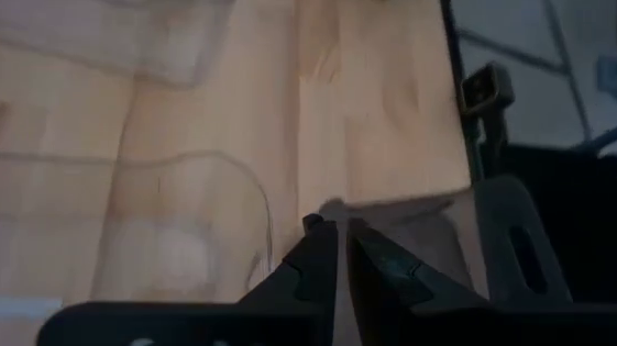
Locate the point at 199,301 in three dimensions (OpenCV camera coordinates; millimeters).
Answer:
(-80, 94, 260)

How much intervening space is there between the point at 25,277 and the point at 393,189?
0.31m

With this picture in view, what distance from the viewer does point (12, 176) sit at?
0.24 metres

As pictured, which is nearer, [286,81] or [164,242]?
[164,242]

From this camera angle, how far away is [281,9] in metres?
0.41

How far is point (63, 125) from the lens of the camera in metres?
0.27

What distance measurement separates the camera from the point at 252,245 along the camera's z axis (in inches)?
11.50

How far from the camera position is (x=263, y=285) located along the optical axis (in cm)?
6.5

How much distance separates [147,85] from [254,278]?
0.19m

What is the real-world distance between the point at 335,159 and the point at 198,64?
160mm

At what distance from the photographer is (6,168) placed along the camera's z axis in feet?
0.79

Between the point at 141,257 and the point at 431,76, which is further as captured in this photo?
the point at 431,76

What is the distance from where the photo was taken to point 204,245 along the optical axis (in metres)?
0.28

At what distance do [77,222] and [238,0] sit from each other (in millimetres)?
273

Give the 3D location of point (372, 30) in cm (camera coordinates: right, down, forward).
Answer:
(8.1, -18.1, 44.9)

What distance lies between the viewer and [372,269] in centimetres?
7.6

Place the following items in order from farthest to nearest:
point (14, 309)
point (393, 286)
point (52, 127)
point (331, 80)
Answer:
point (331, 80)
point (52, 127)
point (14, 309)
point (393, 286)

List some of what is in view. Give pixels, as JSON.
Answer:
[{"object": "single clear basket", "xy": [123, 215]}]
